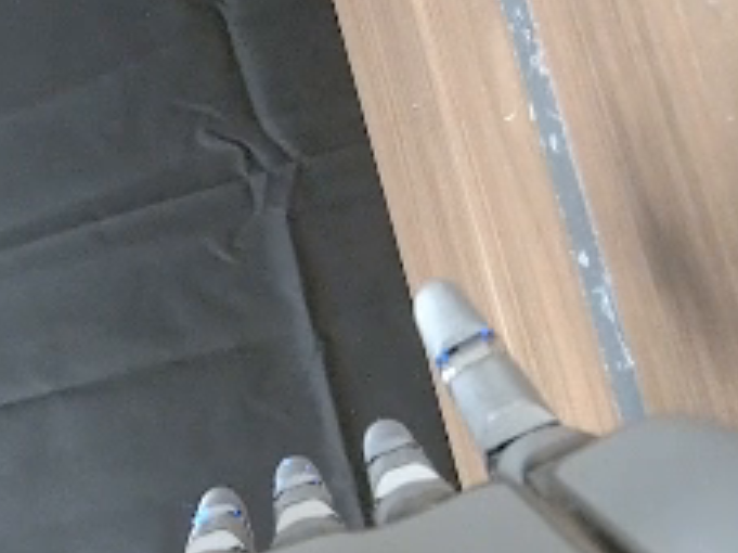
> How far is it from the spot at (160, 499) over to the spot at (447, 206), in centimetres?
Roughly 25 centimetres.
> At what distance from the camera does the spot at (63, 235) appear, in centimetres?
Somewhere near 49 centimetres.
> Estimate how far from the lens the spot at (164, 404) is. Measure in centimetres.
Close to 48 centimetres.
